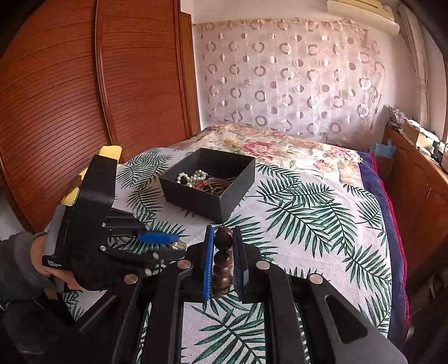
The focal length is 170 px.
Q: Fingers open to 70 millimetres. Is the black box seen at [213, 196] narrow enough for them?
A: Nope
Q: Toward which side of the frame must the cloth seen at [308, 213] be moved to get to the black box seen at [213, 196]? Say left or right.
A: Left
